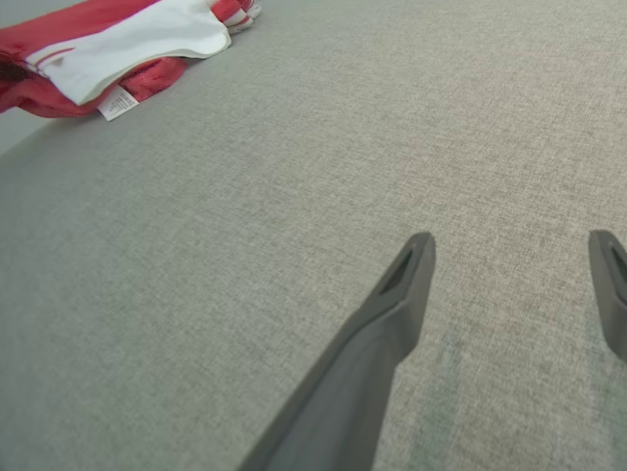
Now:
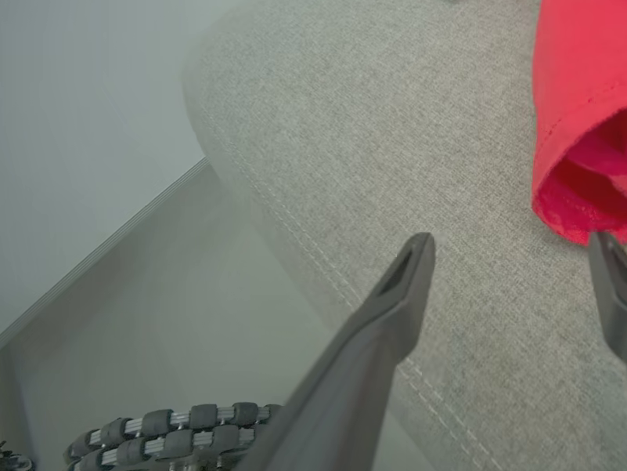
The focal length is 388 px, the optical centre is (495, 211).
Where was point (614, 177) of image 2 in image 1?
moved
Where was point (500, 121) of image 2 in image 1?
[165, 266]
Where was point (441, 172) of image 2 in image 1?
[103, 334]
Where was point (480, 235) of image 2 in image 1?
[125, 397]
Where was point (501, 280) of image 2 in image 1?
[136, 444]
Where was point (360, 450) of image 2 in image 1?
on the gripper
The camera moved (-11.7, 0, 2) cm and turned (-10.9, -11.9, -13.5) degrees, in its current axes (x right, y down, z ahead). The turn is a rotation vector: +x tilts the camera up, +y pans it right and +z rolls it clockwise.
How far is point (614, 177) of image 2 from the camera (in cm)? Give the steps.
Match in image 1: it moved, so can't triangulate
Depth: about 13.0 cm
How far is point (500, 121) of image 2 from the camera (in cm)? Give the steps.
Match in image 1: (165, 266)
Lens distortion: too large to triangulate
Depth: about 18.6 cm
